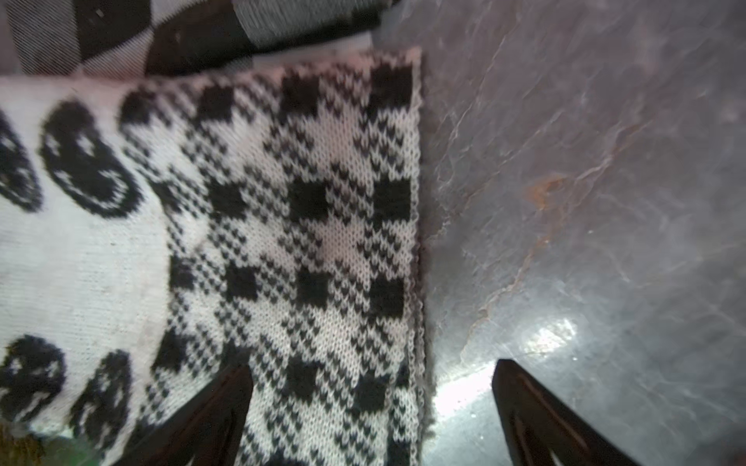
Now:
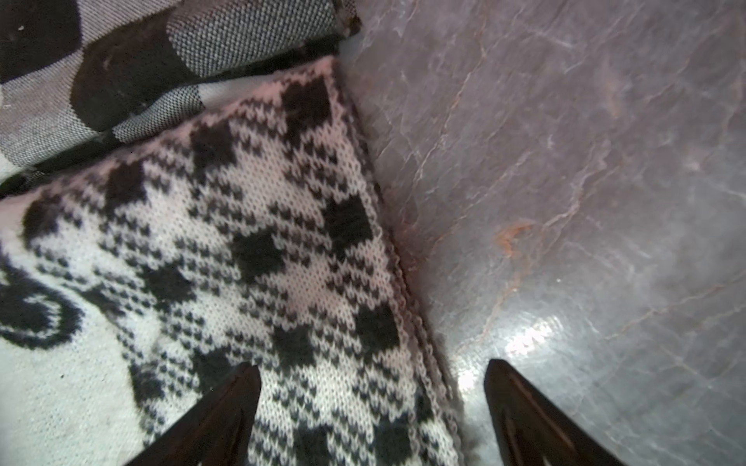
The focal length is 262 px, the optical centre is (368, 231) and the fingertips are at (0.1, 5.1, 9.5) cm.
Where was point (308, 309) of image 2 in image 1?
[335, 261]
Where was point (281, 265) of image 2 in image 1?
[324, 216]
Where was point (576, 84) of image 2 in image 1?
[611, 42]
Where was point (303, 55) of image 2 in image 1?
[349, 25]
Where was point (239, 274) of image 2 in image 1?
[287, 211]
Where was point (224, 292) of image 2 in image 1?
[270, 222]
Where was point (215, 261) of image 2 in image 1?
[272, 194]
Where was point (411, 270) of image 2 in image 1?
[445, 225]
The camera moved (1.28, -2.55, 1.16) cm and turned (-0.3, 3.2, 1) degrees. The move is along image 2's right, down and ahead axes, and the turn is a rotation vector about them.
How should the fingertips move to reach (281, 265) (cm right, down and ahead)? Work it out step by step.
In image 1: (324, 216)
Lens distortion: small
Corrected for the turn = (324, 216) rotated by (0.3, -3.2, -1) degrees = (309, 215)
Shift in y = 215 - 265 = -50 px
Pixels from centre = 215 - 231 = -16 px
Depth = (focal length * move down - pixels from centre * move ahead) / shift = (262 * (-2.55) - (-16) * 1.16) / (-50) = (-668.1 - (-18.56)) / (-50) = -649.54 / (-50) = 13.0 cm
Right of the camera = (x - centre x) * depth / focal length = (281 - 368) * 13.0 / 262 = -4.3 cm
Down from the camera = (y - centre y) * depth / focal length = (265 - 231) * 13.0 / 262 = 1.7 cm
From the fingertips = (right, down, depth) - fingertips = (-4.3, 1.7, 13.0) - (0.1, 5.1, 9.5) = (-4.4, -3.4, 3.5) cm
Is that point where the fingertips would close? no
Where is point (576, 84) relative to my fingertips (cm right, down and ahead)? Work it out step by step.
In image 1: (611, 42)
Lens distortion: small
Corrected for the turn = (611, 42) rotated by (0.3, -3.2, -1) degrees = (583, 45)
Shift in y = 45 - 84 = -39 px
Pixels from centre = 45 - 231 = -186 px
Depth = (focal length * move down - pixels from centre * move ahead) / shift = (262 * (-2.55) - (-186) * 1.16) / (-39) = (-668.1 - (-215.76)) / (-39) = -452.34 / (-39) = 11.6 cm
Right of the camera: about 9.3 cm
Down from the camera: about -6.1 cm
From the fingertips = (right, down, depth) - fingertips = (9.3, -6.1, 11.6) - (0.1, 5.1, 9.5) = (9.2, -11.2, 2.1) cm
Is that point where the fingertips would close? no
